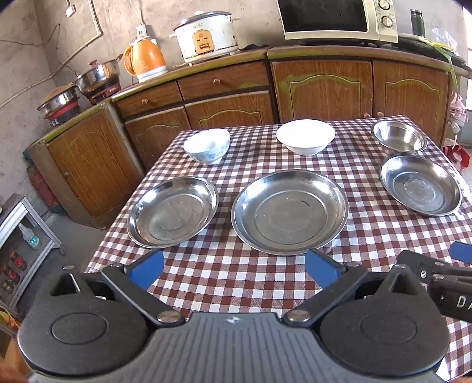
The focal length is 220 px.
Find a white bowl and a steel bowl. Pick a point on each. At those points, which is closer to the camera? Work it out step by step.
White bowl: pixel (305, 137), depth ≈ 56.7 cm
Steel bowl: pixel (173, 211), depth ≈ 48.7 cm
Comparison: 48.7 < 56.7
Closer: steel bowl
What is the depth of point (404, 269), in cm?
7.7
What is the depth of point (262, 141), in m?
0.63
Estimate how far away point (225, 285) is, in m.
0.33
